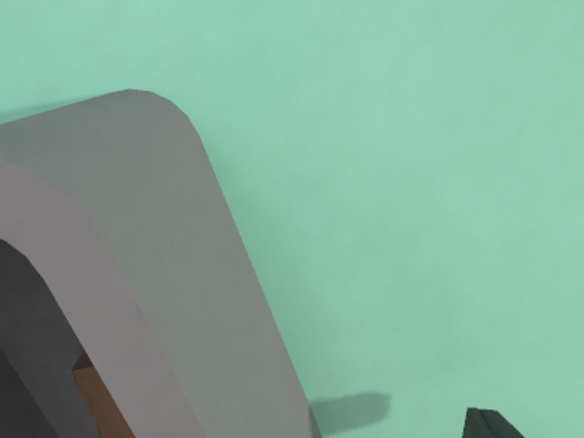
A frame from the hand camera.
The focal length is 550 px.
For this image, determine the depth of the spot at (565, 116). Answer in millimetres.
~102 mm
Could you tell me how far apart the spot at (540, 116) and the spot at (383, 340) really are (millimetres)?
~51 mm
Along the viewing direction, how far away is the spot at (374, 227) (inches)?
~4.2 in
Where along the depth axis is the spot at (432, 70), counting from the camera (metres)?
~0.099 m
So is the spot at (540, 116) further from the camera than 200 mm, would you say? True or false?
False
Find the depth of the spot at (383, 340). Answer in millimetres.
~114 mm
